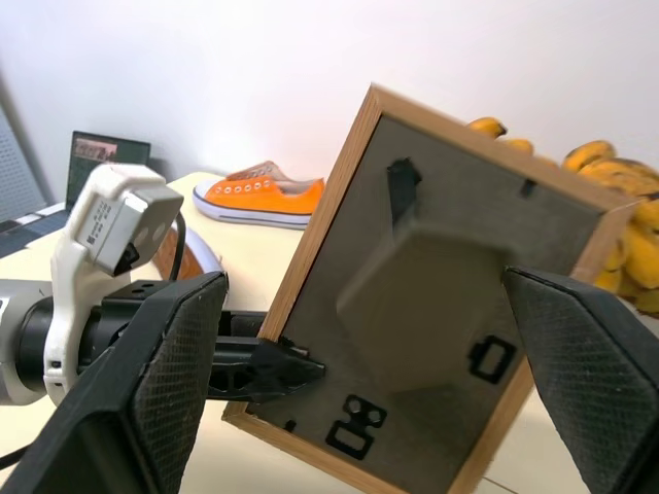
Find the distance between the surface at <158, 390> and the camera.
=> 64 mm
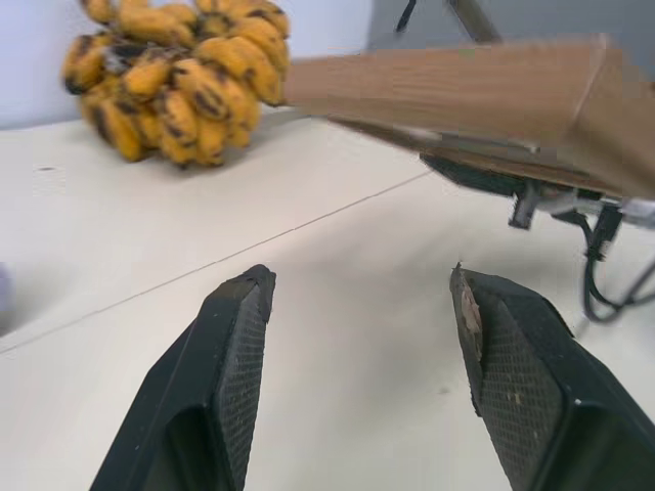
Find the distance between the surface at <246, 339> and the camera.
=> 76 mm
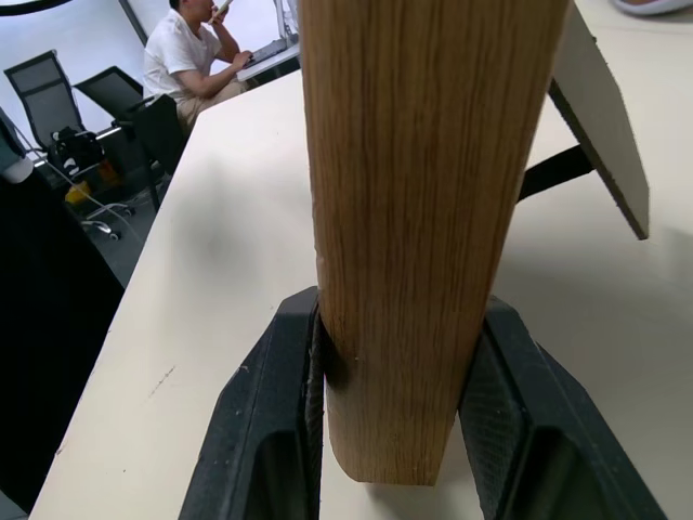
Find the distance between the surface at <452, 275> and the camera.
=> 64 mm
